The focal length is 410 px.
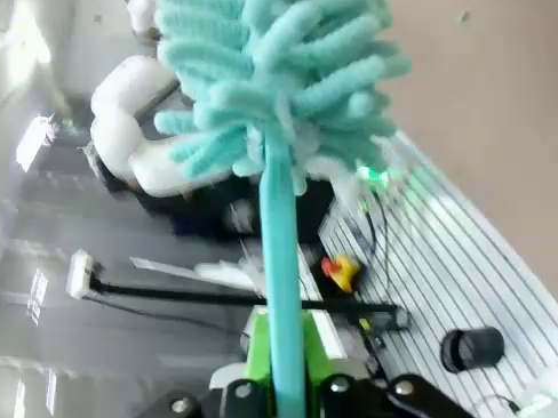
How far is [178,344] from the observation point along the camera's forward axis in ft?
10.202

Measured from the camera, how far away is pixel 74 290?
1.757ft

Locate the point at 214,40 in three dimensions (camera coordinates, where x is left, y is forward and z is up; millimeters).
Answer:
(20, 123, 54)

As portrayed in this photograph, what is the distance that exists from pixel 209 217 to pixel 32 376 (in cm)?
173.0

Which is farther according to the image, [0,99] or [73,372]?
[0,99]

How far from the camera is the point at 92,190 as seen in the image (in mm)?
4256

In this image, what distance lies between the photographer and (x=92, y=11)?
5.141 meters

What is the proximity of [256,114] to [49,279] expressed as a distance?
11.692ft

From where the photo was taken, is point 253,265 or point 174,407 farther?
point 253,265

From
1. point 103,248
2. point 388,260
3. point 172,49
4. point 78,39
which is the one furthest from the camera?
point 78,39

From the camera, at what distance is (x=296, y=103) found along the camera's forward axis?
124 mm

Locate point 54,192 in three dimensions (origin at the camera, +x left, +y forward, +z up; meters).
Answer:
(2.415, 3.976, 0.198)

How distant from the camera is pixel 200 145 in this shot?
13.5cm

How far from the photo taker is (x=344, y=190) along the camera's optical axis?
3.479 feet

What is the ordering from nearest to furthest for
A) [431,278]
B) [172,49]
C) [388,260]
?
[172,49]
[431,278]
[388,260]

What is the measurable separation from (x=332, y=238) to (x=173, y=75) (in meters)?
0.665

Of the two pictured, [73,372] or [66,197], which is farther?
[66,197]

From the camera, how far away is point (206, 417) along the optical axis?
0.107 m

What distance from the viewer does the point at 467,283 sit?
760 mm

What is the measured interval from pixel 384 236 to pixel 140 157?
62.6cm

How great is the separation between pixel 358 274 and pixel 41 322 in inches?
104.01

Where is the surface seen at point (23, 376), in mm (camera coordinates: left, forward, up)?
(1724, 2236, -1120)
